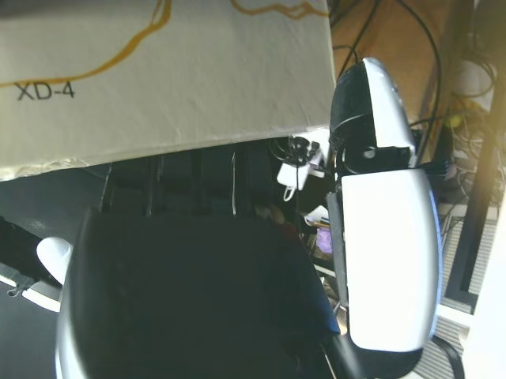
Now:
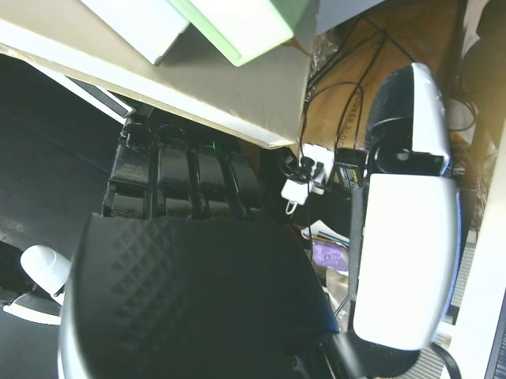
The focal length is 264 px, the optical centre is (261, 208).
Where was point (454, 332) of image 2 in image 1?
[472, 323]
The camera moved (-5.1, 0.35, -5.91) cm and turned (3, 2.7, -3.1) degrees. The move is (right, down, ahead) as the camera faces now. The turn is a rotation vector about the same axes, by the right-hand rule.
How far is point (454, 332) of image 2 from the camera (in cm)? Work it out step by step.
Same point in image 1: (472, 323)
Lens distortion: too large to triangulate
Depth by eye ≈ 58.1 cm
